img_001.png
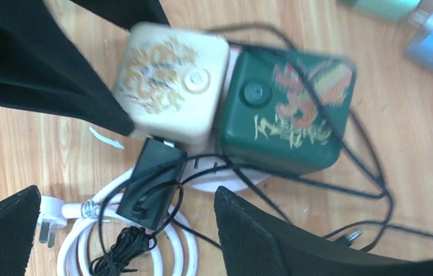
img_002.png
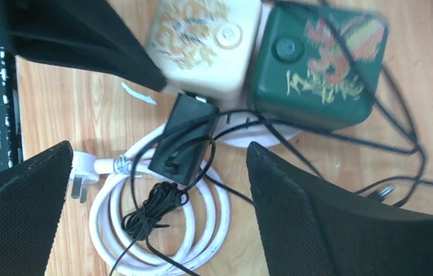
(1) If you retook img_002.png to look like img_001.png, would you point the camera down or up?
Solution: Up
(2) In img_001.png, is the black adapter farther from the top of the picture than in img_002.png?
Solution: Yes
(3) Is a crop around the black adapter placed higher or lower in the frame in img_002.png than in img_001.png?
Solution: Higher
